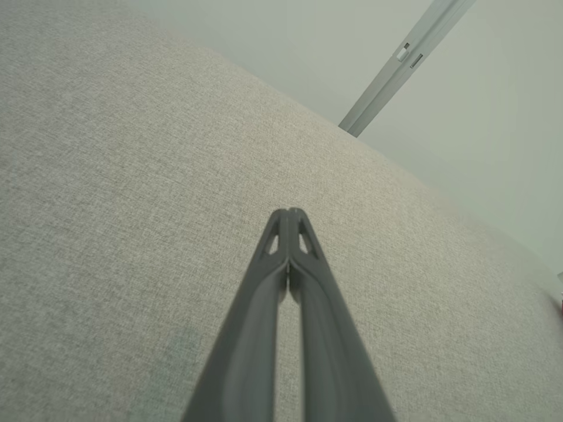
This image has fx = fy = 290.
Find the depth of the spot at pixel 50,94. Spell it out.
Eight inches
What is the depth value of the spot at pixel 371,271? Spell it out.
Ten inches
Along the viewing direction, how far away is the spot at pixel 257,183? Spell it out.
Ten inches
Compute the depth difference, the spot at pixel 518,190 minus the spot at pixel 269,207. Spell it out.
Twenty-three inches
Distance of the spot at pixel 160,32 from the lens? Spell it out.
Thirteen inches
How far does the camera sit from the spot at pixel 288,217? Spell it out.
Four inches
distance from the spot at pixel 160,32 to the spot at pixel 269,207? Spell it out.
Eleven inches
